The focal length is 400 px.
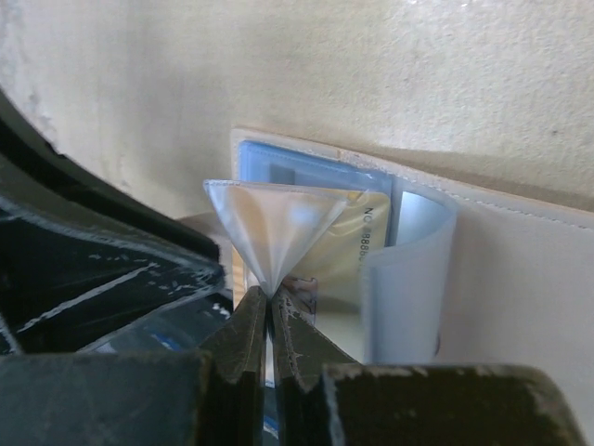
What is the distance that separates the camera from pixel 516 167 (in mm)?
113

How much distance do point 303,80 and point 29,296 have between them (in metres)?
0.122

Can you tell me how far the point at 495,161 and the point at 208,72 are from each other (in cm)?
12.1

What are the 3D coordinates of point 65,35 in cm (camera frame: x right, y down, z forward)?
(-14.4, -11.6, 24.2)

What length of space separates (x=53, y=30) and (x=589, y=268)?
305 millimetres

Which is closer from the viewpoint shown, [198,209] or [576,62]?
[576,62]

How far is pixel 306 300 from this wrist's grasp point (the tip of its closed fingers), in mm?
13

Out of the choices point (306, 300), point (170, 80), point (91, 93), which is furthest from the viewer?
point (91, 93)

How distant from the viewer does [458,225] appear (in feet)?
0.421

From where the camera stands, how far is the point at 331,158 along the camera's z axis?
0.489 ft

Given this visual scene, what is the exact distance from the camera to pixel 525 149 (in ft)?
0.360

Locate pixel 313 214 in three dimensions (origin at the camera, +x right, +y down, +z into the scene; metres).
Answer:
(0.005, -0.003, 0.135)

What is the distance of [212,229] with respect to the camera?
199mm

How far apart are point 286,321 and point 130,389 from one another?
0.238 feet

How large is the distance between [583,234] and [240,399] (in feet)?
0.347

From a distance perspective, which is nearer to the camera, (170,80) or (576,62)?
(576,62)

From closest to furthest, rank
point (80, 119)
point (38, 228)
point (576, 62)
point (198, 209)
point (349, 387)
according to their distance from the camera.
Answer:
point (349, 387), point (576, 62), point (38, 228), point (198, 209), point (80, 119)

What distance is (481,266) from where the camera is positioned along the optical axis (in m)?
0.128

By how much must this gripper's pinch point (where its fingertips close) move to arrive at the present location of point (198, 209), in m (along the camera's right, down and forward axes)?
(-0.044, -0.035, 0.068)

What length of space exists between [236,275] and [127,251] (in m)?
0.041

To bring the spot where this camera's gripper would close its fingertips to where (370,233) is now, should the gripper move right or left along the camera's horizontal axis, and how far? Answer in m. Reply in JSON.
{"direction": "right", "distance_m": 0.035}

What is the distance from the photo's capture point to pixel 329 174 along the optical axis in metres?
0.145

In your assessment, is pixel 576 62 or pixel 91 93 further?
pixel 91 93

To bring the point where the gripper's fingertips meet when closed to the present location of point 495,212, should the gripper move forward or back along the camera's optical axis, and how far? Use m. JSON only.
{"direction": "back", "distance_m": 0.027}

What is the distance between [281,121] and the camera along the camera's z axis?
15.8cm

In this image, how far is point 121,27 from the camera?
0.667ft

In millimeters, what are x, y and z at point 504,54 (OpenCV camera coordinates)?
(53, -43, 106)
